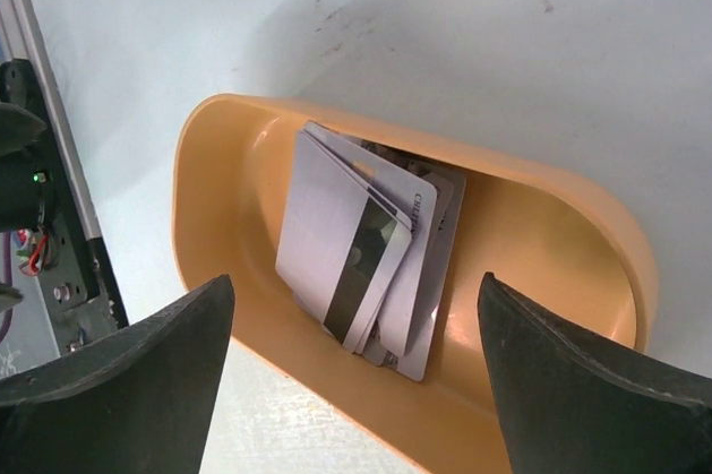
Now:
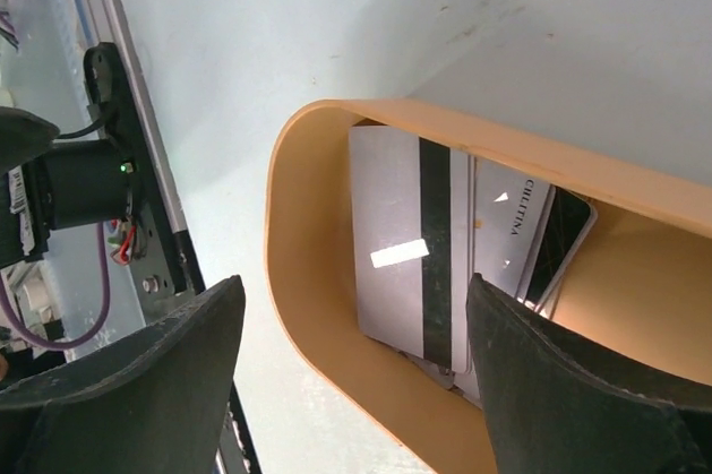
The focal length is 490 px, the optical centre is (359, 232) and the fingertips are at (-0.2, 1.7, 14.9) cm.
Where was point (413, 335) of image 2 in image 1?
[324, 306]
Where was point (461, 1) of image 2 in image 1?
[330, 25]
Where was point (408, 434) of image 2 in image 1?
[314, 385]
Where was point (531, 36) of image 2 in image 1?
[379, 51]
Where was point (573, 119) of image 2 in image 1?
[412, 111]
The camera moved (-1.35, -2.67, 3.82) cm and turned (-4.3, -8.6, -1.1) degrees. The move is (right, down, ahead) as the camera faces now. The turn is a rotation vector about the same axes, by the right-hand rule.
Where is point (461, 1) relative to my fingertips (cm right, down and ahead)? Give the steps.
In image 1: (330, 25)
Lens distortion: small
Corrected for the turn = (330, 25) rotated by (4.3, 8.6, 1.1) degrees = (409, -20)
Disparity in x = 409 − 461 = -52 px
Pixels from centre = 409 − 359 = 50 px
Depth = (focal length × move right − pixels from centre × move ahead) ÷ disparity = (490 × (-1.35) − 50 × 3.82) ÷ (-52) = (-661.5 − 191) ÷ (-52) = -852.5 ÷ (-52) = 16.4 cm
Right of the camera = (x − centre x) × depth ÷ focal length = (461 − 359) × 16.4 ÷ 490 = 3.4 cm
Down from the camera = (y − centre y) × depth ÷ focal length = (1 − 232) × 16.4 ÷ 490 = -7.7 cm
From the fingertips = (right, down, depth) − fingertips = (3.4, -7.7, 16.4) − (-0.2, 1.7, 14.9) = (3.6, -9.4, 1.5) cm
Between the fingers? no
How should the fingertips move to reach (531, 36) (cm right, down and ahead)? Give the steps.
In image 1: (379, 51)
Lens distortion: small
Corrected for the turn = (379, 51) rotated by (4.3, 8.6, 1.1) degrees = (460, 5)
Disparity in x = 460 − 531 = -71 px
Pixels from centre = 460 − 359 = 101 px
Depth = (focal length × move right − pixels from centre × move ahead) ÷ disparity = (490 × (-1.35) − 101 × 3.82) ÷ (-71) = (-661.5 − 385.82) ÷ (-71) = -1047.32 ÷ (-71) = 14.8 cm
Right of the camera = (x − centre x) × depth ÷ focal length = (531 − 359) × 14.8 ÷ 490 = 5.2 cm
Down from the camera = (y − centre y) × depth ÷ focal length = (36 − 232) × 14.8 ÷ 490 = -5.9 cm
From the fingertips = (right, down, depth) − fingertips = (5.2, -5.9, 14.8) − (-0.2, 1.7, 14.9) = (5.4, -7.6, -0.1) cm
Between the fingers? no
